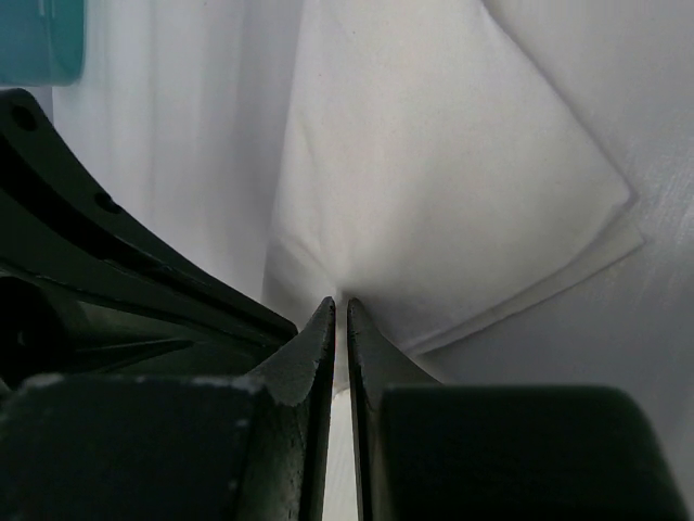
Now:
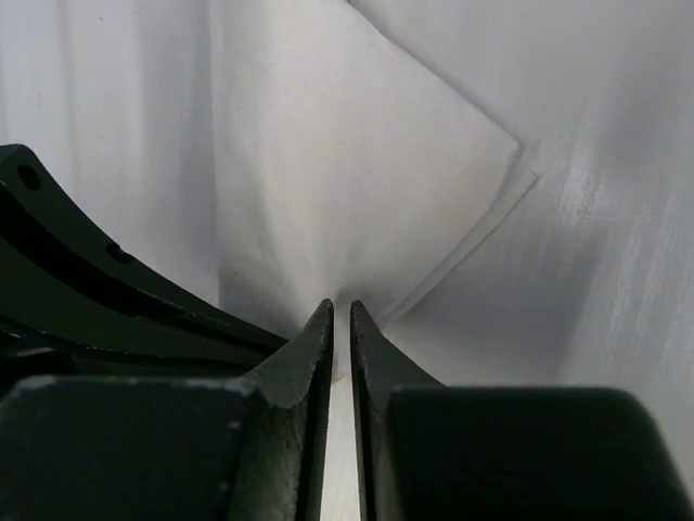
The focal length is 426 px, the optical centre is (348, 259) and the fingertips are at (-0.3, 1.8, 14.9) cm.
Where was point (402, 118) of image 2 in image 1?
[494, 129]
